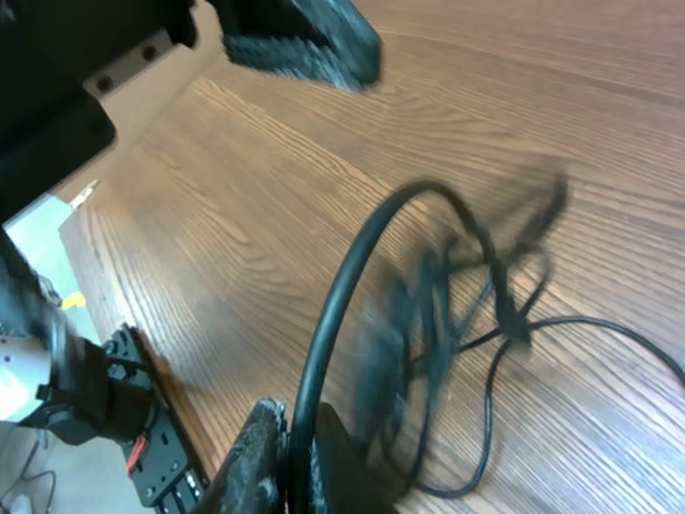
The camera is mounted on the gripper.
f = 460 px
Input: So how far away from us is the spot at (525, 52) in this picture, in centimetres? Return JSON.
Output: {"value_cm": 55.9}
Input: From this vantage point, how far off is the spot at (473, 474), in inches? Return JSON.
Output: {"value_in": 14.8}
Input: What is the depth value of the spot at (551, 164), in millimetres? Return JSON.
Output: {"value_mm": 475}
